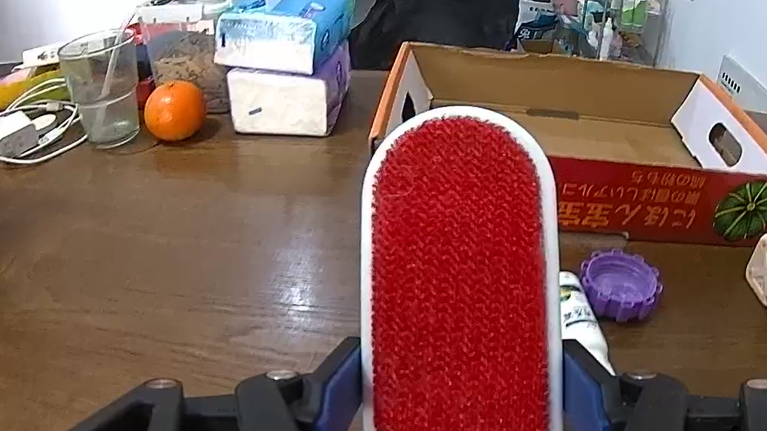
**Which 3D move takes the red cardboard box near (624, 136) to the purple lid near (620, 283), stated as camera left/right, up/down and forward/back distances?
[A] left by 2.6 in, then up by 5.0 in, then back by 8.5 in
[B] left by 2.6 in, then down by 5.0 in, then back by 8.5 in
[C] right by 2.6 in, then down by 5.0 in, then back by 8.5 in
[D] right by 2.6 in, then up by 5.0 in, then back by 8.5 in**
[B] left by 2.6 in, then down by 5.0 in, then back by 8.5 in

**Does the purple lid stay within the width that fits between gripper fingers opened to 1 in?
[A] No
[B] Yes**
[A] No

